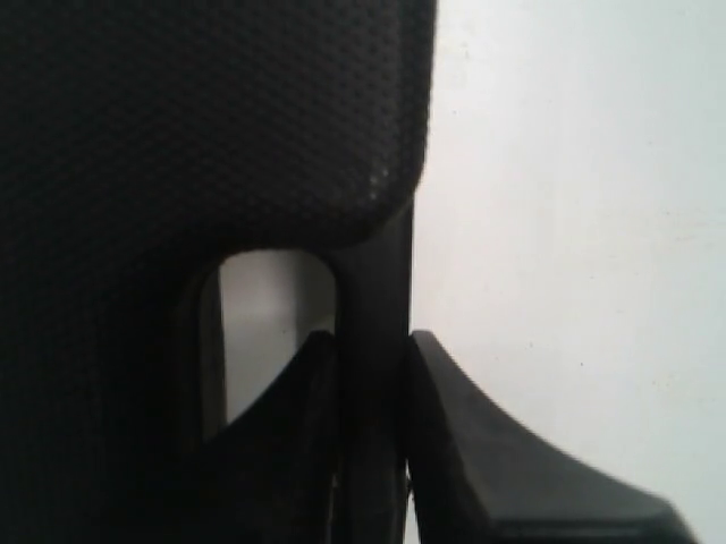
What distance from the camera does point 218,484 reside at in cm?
6.2

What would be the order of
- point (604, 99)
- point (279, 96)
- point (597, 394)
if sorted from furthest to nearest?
point (597, 394)
point (604, 99)
point (279, 96)

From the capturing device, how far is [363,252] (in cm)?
9.8

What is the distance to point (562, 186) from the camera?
0.460 feet

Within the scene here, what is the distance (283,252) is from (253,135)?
0.199 feet

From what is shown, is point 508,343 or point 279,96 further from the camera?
point 508,343

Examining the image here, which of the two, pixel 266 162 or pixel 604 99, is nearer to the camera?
pixel 266 162

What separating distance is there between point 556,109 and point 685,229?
0.051 metres

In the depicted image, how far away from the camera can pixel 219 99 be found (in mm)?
74

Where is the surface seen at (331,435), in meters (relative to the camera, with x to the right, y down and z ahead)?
(-0.004, 0.025, 0.076)

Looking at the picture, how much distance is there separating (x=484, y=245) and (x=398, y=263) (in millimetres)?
48

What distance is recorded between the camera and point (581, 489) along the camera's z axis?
0.201 feet

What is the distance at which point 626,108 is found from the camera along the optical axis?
137mm

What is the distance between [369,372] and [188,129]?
0.053 m

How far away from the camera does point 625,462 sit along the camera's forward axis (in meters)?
0.170

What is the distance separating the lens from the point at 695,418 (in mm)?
169

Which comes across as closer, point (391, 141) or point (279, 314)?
point (391, 141)

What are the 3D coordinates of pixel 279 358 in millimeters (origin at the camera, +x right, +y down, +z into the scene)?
(-21, 28, 141)

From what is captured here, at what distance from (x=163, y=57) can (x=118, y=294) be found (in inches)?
1.31

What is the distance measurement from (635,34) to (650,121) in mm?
21

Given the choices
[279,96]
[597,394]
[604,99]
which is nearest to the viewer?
[279,96]

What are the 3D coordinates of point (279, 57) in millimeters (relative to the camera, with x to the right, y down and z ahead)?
(-11, -25, 74)

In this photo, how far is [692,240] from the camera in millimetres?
151
